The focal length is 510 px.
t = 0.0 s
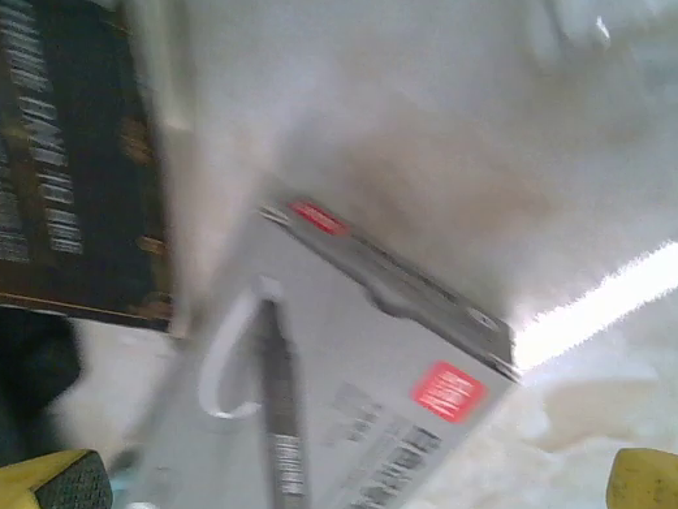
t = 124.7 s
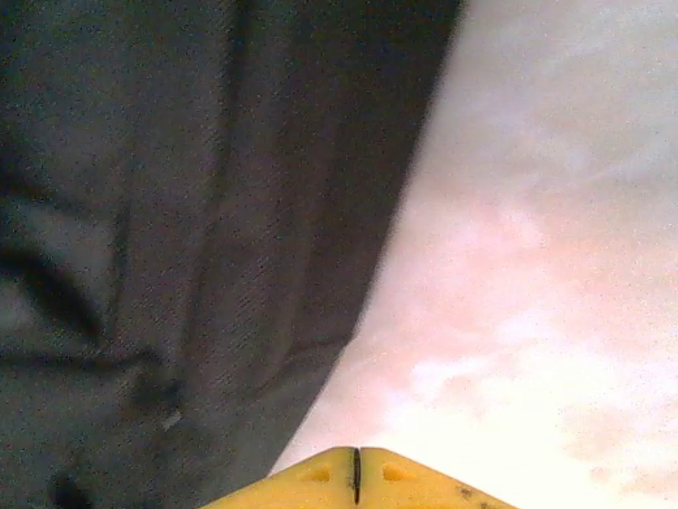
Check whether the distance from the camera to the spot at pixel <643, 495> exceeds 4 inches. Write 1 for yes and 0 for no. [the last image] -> 1
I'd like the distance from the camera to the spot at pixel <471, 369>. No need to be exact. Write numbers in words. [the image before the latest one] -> five inches
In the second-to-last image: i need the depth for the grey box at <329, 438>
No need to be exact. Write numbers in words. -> six inches
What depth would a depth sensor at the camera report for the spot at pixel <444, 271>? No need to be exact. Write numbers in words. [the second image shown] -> seven inches
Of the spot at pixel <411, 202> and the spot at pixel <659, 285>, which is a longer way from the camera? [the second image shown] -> the spot at pixel <411, 202>
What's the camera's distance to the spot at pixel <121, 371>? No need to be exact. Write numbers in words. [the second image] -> seven inches
